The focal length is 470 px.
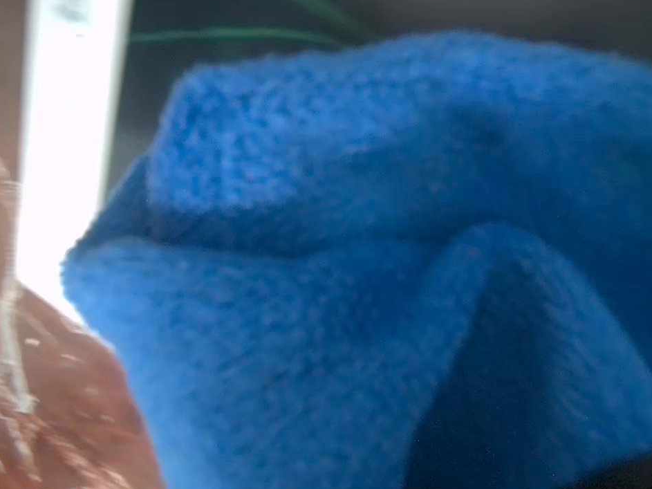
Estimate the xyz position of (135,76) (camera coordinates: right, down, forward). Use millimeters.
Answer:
(-43, -35, 105)

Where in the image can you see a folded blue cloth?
[384, 277]

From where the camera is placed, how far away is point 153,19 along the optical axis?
9.9cm

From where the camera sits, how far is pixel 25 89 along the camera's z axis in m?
0.12

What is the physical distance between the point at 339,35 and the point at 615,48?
0.04 meters

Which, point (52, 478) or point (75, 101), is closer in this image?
point (75, 101)

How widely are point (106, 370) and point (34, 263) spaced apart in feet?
0.12

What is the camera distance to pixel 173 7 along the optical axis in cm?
9.6

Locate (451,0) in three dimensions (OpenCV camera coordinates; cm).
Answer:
(2.0, -3.6, 7.4)

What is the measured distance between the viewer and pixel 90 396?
14.7cm

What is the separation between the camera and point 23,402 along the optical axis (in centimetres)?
16.7

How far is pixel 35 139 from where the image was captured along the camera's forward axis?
4.95 inches

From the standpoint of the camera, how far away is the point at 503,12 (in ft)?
0.24

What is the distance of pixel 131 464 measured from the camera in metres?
0.15

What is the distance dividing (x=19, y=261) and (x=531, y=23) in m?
0.15

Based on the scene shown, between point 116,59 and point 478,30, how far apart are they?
0.259 feet
